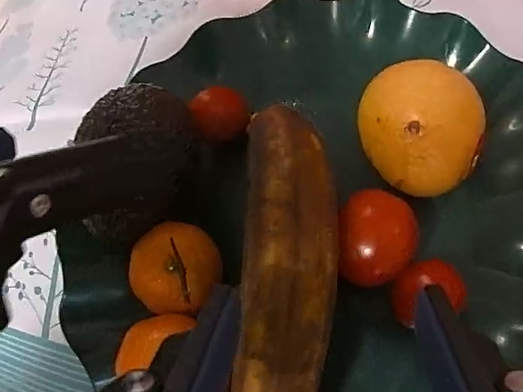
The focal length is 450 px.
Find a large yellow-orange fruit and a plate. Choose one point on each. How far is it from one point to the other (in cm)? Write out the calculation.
Large yellow-orange fruit: at (421, 115), depth ≈ 16.0 cm
Plate: at (515, 228), depth ≈ 17.4 cm
Difference in the image plane ≈ 6.2 cm
Depth difference = 17.4 - 16.0 = 1.4 cm
Total distance = sqrt(difference in the image plane^2 + depth difference^2) = sqrt(6.2^2 + 1.4^2) = 6.4 cm
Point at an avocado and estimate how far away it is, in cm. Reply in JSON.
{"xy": [143, 112], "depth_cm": 17.2}
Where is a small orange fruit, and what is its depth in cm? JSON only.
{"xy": [176, 264], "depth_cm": 16.5}
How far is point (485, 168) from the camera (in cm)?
19.0
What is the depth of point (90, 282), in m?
0.186
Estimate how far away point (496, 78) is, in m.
0.196
